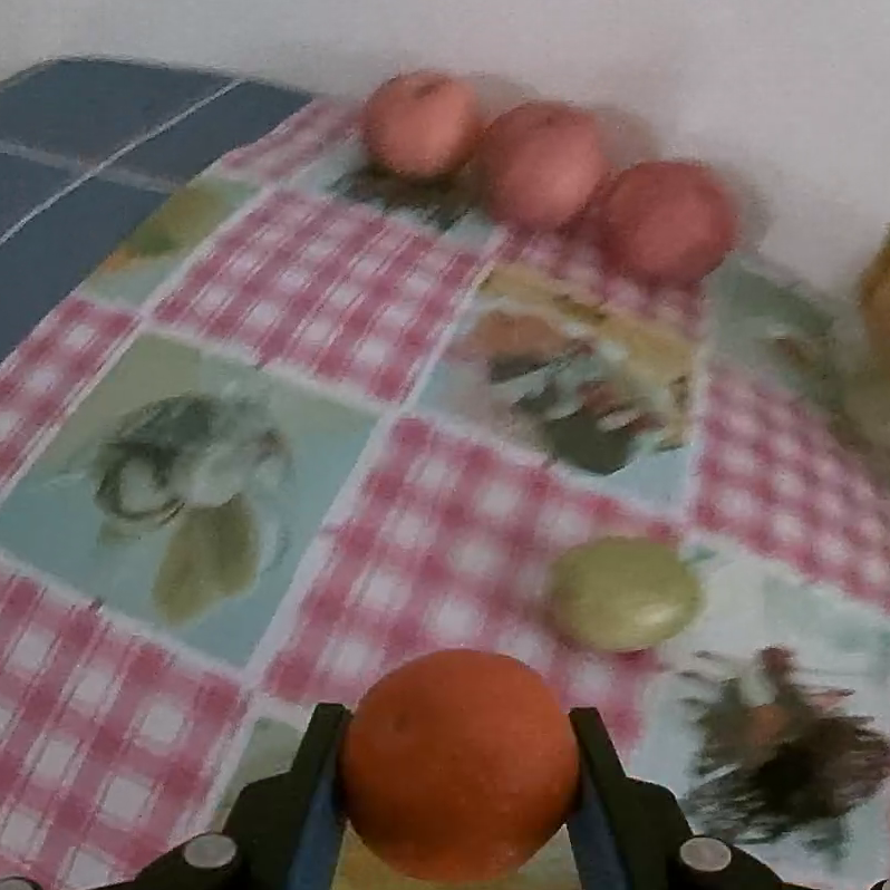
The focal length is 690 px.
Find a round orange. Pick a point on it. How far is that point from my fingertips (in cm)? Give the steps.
Where the fingertips would meet: at (447, 721), depth: about 13.1 cm
Round orange: at (457, 767), depth: about 9.0 cm
Ahead = object depth - fingertip depth = 9.0 - 13.1 = -4.1 cm
Right of the fingertips: about 0.2 cm
Down from the fingertips: about -0.4 cm
Straight-line distance = sqrt(ahead^2 + right^2 + down^2) = sqrt((-4.1)^2 + 0.2^2 + (-0.4)^2) = 4.1 cm
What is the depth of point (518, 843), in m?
0.091
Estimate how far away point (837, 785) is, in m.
0.197
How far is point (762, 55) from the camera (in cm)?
30.9
